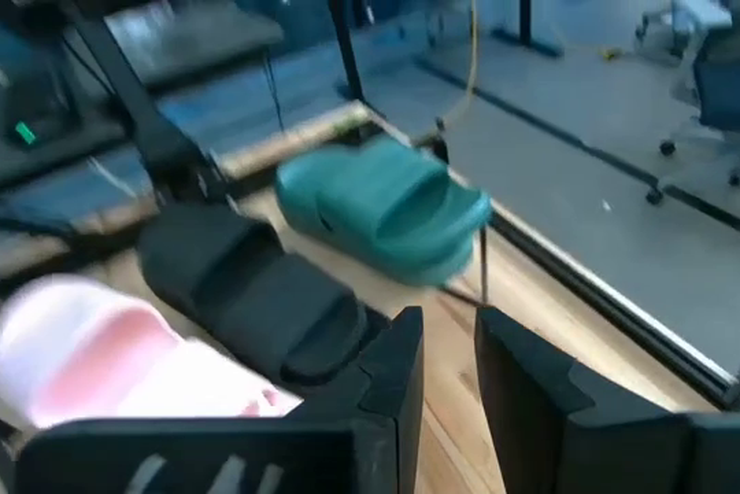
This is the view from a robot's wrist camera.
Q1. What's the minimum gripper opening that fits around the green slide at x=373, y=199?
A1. 111 millimeters.

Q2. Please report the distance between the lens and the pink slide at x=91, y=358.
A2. 307 millimeters.

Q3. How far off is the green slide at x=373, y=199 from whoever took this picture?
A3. 385 millimeters.

